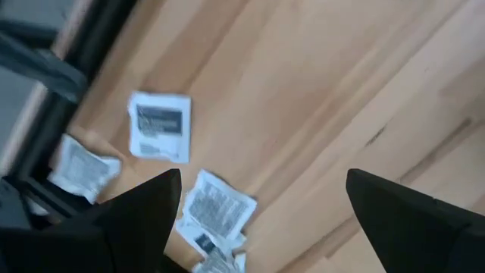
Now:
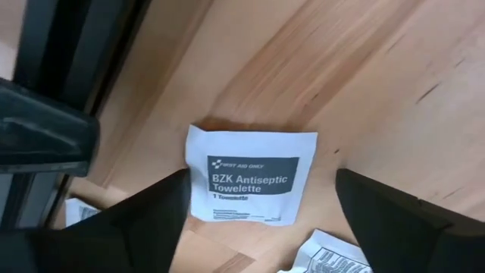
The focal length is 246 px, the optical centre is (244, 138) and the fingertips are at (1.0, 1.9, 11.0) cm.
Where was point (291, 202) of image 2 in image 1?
[183, 144]
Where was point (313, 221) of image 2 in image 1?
[198, 160]
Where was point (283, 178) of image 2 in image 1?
[176, 124]
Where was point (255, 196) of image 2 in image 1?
[162, 136]
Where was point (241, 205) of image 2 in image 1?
[155, 141]
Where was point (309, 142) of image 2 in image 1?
[187, 103]
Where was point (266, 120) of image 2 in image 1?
[168, 88]
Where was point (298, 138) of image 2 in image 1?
[181, 99]
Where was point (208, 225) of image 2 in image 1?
[140, 161]
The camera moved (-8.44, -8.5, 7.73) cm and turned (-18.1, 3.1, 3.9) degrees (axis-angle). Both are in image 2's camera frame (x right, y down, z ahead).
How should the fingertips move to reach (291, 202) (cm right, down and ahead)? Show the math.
Same point in image 1: (183, 144)
Lens distortion: small
Without the rotation = (183, 144) rotated by (18.1, -3.1, -3.9) degrees = (164, 69)
Parallax in y = 69 − 202 = -133 px
Pixels from centre = 69 − 138 = -69 px
Depth = (focal length × move down − pixels from centre × move ahead) ÷ parallax = (246 × (-8.5) − (-69) × 7.73) ÷ (-133) = (-2091 − (-533.37)) ÷ (-133) = -1557.63 ÷ (-133) = 11.7 cm
Right of the camera = (x − centre x) × depth ÷ focal length = (291 − 244) × 11.7 ÷ 246 = 2.2 cm
Down from the camera = (y − centre y) × depth ÷ focal length = (202 − 138) × 11.7 ÷ 246 = 3.0 cm
From the fingertips = (right, down, depth) − fingertips = (2.2, 3.0, 11.7) − (1.0, 1.9, 11.0) = (1.2, 1.1, 0.7) cm
Between the fingers? maybe
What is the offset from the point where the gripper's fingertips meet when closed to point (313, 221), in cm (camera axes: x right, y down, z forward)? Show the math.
Same point in image 1: (198, 160)
Lens distortion: small
Without the rotation = (198, 160) rotated by (18.1, -3.1, -3.9) degrees = (182, 85)
Parallax in y = 85 − 221 = -136 px
Pixels from centre = 85 − 138 = -53 px
Depth = (focal length × move down − pixels from centre × move ahead) ÷ parallax = (246 × (-8.5) − (-53) × 7.73) ÷ (-136) = (-2091 − (-409.69)) ÷ (-136) = -1681.31 ÷ (-136) = 12.4 cm
Right of the camera = (x − centre x) × depth ÷ focal length = (313 − 244) × 12.4 ÷ 246 = 3.5 cm
Down from the camera = (y − centre y) × depth ÷ focal length = (221 − 138) × 12.4 ÷ 246 = 4.2 cm
From the fingertips = (right, down, depth) − fingertips = (3.5, 4.2, 12.4) − (1.0, 1.9, 11.0) = (2.5, 2.3, 1.4) cm
Between the fingers? no
